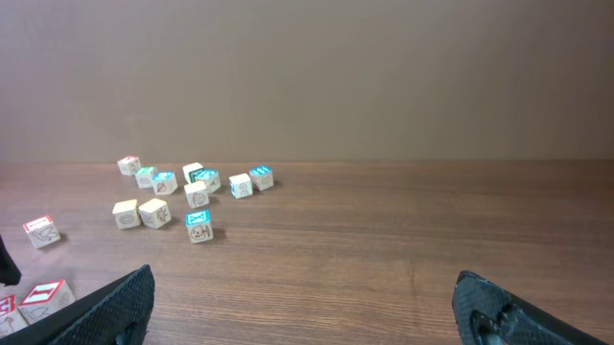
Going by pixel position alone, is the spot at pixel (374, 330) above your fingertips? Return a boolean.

False

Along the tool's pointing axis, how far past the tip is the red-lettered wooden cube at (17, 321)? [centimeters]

13.7 centimeters

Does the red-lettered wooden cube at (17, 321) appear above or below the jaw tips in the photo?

Below

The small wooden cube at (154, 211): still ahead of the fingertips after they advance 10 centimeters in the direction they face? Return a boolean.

True

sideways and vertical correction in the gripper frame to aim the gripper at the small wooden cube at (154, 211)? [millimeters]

Left 217 millimeters / down 167 millimeters

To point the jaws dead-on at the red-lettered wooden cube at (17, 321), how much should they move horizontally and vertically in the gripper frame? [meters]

Left 0.277 meters / down 0.185 meters

